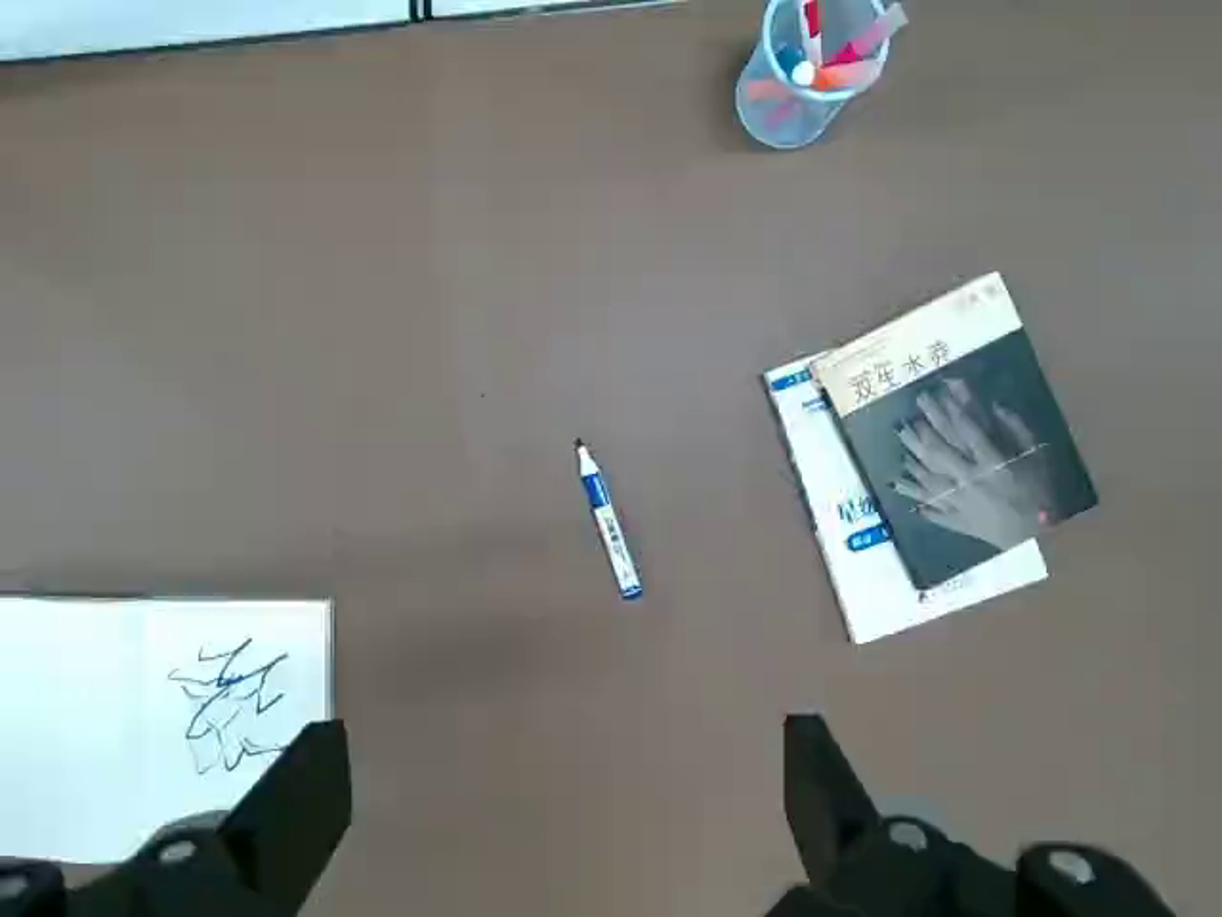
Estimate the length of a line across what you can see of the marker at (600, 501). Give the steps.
True size ≈ 13.7 cm
Opposite edges: (578, 440), (635, 599)
Size in pixels = √((635 − 578)² + (599 − 440)²) = 169 px
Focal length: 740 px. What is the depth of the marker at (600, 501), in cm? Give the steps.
Depth = focal length × true size ÷ size in pixels = 740 × 13.7 ÷ 169 = 60.0 cm
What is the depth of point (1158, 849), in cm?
63.4
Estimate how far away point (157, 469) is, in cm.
59.7
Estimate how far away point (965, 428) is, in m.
0.593
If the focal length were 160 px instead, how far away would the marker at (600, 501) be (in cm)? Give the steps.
Depth = focal length × true size ÷ size in pixels = 160 × 13.7 ÷ 169 = 13.0 cm
